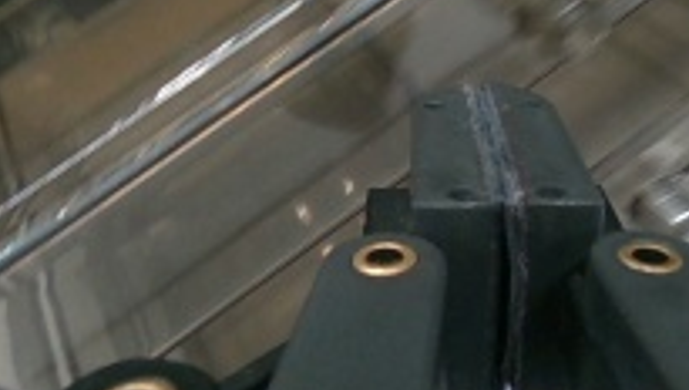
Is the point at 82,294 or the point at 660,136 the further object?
the point at 660,136

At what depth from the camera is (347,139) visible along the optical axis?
3.76 inches

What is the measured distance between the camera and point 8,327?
0.099 m

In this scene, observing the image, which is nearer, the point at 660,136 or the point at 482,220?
the point at 482,220

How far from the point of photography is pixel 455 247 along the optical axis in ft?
0.277

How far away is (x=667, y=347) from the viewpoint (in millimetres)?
62

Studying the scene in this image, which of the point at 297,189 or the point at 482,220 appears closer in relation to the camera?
the point at 482,220

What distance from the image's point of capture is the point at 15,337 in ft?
0.327

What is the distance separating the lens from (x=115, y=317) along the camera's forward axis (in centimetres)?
10.5

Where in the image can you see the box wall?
(146, 79)

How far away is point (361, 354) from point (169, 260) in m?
0.047

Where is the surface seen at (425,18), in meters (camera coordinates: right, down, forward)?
(0.011, -0.024, 0.098)

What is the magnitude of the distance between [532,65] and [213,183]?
47 millimetres

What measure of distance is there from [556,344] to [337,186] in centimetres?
3.5

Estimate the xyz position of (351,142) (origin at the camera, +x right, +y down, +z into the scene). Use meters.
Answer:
(0.001, -0.007, 0.096)

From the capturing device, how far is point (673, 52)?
128 millimetres

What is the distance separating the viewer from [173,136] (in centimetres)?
9.3
